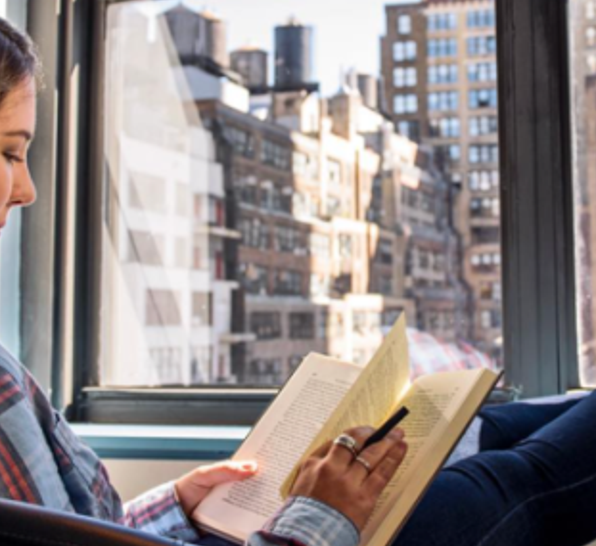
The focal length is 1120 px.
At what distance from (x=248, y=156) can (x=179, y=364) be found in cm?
40

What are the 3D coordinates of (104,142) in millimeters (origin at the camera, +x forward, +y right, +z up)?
(2129, -365, 247)

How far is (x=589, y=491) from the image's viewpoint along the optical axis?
3.97ft

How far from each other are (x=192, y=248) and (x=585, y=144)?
2.41 feet

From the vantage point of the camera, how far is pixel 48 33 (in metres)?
2.08

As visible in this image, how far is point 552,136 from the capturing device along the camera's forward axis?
1795 mm

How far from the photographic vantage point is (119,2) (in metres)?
2.13

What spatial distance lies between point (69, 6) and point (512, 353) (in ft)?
3.41

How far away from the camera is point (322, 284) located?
2.00m

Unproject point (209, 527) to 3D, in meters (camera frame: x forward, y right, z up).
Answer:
(1.25, -0.09, -0.27)

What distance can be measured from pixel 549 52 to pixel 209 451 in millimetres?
846

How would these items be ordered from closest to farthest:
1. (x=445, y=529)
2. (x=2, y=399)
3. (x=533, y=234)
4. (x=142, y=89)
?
(x=2, y=399) → (x=445, y=529) → (x=533, y=234) → (x=142, y=89)

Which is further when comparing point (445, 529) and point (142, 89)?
point (142, 89)

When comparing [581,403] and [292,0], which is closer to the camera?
[581,403]

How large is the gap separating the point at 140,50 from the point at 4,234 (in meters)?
0.43

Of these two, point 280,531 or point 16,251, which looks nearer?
point 280,531

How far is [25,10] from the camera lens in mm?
2099

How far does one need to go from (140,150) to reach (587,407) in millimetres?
1092

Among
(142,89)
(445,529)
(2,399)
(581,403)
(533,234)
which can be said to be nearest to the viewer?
(2,399)

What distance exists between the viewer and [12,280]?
209 centimetres

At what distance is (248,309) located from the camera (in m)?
2.04

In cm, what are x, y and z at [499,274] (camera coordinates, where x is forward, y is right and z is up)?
(186, 33, 0)

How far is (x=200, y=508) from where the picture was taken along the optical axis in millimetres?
1272
